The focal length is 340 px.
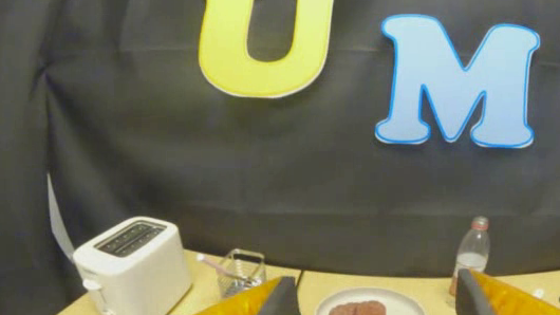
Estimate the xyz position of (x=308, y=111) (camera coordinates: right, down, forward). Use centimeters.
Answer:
(5.8, -11.1, 71.4)

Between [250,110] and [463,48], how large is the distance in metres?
0.492

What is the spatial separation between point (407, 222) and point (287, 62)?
487 millimetres

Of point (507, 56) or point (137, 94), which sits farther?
point (137, 94)

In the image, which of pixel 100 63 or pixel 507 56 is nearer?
pixel 507 56

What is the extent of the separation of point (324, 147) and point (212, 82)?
0.305m

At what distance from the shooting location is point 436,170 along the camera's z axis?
0.675m

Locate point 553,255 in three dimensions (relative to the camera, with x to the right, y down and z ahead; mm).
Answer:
(662, 311, 615)

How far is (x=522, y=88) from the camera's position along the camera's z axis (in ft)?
1.893

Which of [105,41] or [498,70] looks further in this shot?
[105,41]

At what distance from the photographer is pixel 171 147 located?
81.2 centimetres

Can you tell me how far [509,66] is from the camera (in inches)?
22.52

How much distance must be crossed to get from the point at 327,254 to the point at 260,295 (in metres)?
0.691

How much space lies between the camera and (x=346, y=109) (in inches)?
27.27

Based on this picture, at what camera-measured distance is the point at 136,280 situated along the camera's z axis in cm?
53.1

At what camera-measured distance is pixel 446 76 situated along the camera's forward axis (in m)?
0.620

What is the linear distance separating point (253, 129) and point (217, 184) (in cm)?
18.0

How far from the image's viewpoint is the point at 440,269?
72.9 cm

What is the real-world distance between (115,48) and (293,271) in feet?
2.587

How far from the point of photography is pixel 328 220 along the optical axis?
2.522 ft

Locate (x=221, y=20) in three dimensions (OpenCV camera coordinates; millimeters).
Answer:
(-150, -345, 710)
